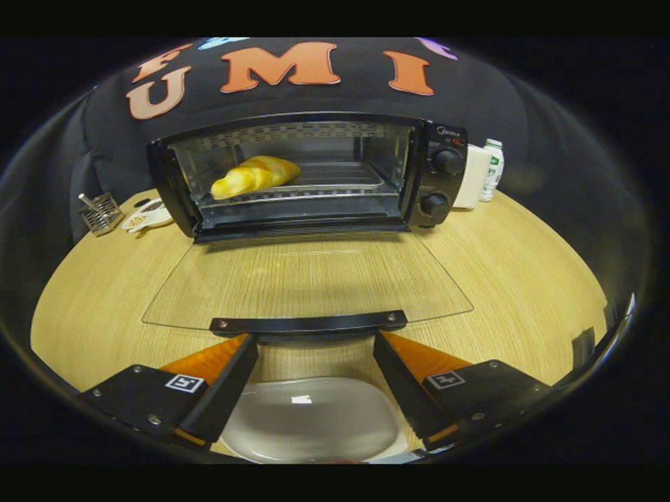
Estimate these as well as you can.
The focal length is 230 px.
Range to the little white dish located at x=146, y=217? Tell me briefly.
37.1 cm, roughly.
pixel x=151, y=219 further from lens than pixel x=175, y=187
yes
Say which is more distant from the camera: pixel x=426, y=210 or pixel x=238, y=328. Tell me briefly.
It would be pixel x=426, y=210.
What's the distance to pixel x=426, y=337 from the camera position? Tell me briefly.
It's 18.3 cm away.
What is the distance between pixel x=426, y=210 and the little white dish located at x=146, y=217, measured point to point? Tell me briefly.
Somewhere around 53.4 cm.
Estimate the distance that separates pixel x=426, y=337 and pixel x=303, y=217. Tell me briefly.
About 21.6 cm apart.
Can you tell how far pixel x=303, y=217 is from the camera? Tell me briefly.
Estimated at 29.2 cm.
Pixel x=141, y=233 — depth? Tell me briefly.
Estimated at 33.4 cm.
